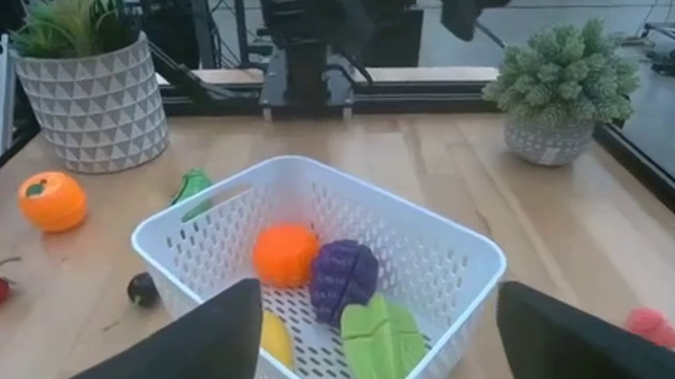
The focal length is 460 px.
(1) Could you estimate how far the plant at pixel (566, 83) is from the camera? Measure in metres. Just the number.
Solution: 0.451
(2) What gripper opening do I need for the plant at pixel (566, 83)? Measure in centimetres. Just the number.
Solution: 9.7
